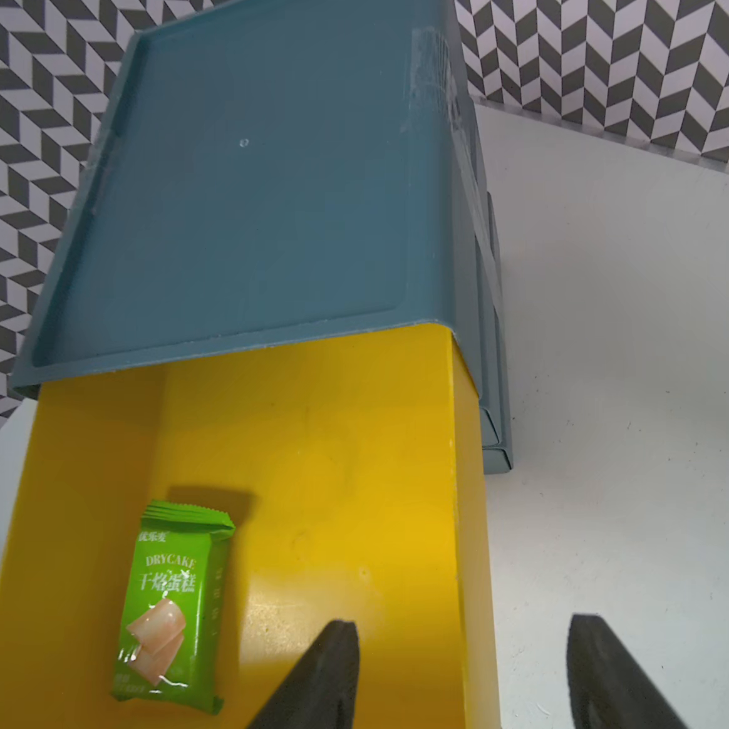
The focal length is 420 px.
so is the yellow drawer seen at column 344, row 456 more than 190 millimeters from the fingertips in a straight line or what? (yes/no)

no

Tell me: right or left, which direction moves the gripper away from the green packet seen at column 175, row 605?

right

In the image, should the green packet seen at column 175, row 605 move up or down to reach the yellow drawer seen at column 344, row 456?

up

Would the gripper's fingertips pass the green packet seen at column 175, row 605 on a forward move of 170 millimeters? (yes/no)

yes

